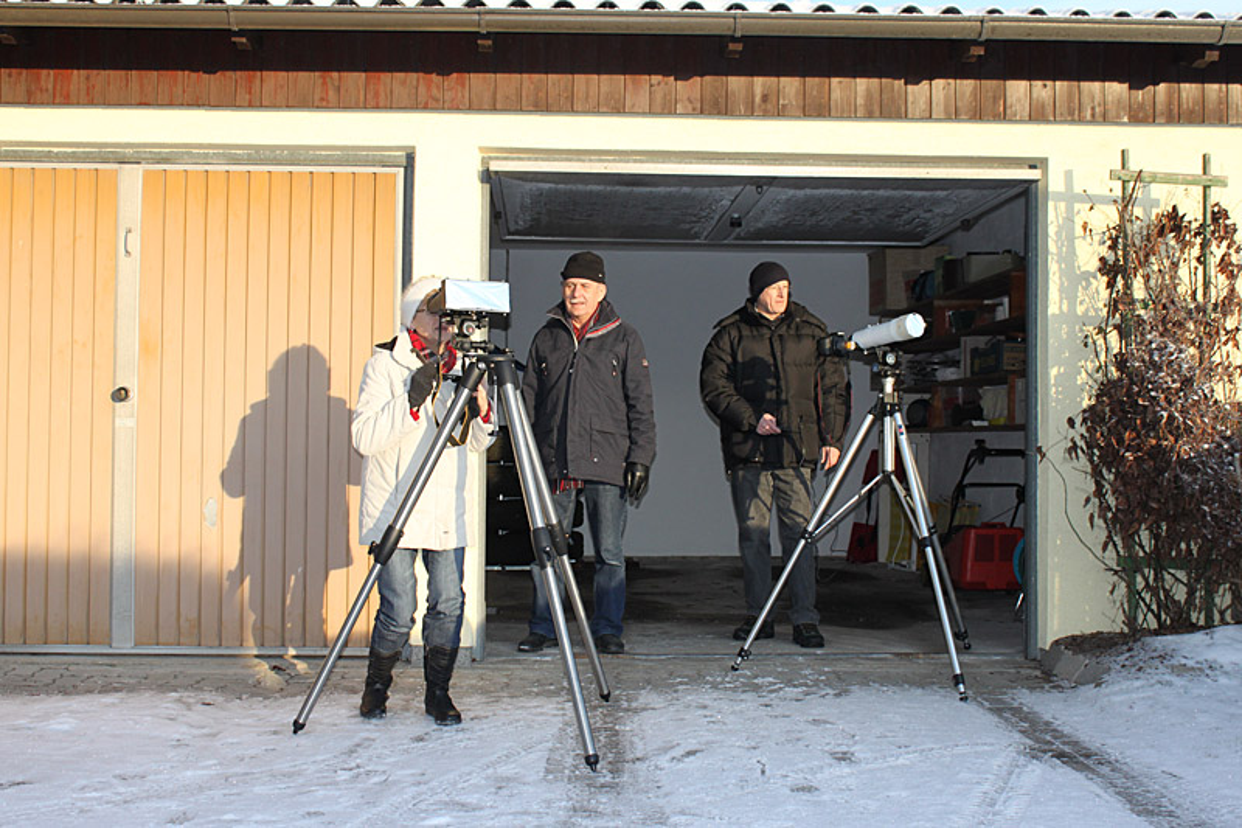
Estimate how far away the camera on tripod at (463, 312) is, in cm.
311.7
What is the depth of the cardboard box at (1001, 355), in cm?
703.9
